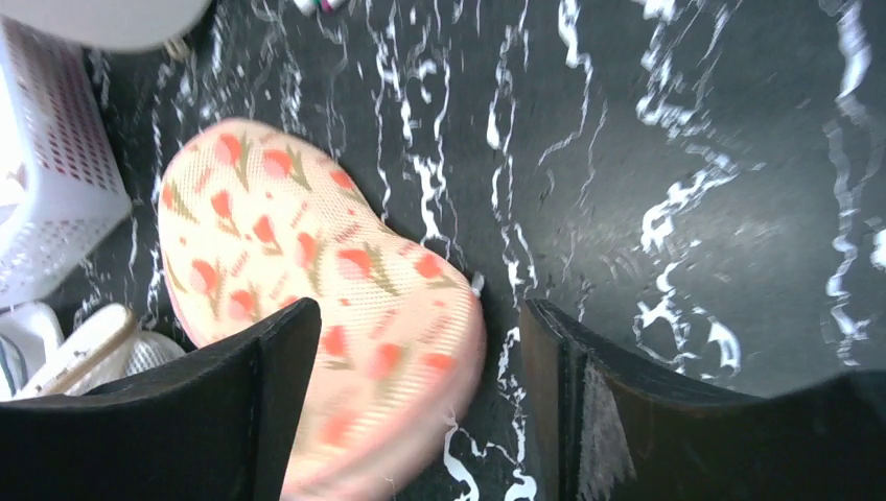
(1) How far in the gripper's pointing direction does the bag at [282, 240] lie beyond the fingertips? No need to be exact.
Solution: about 14 cm
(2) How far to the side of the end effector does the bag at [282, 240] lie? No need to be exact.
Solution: left 11 cm
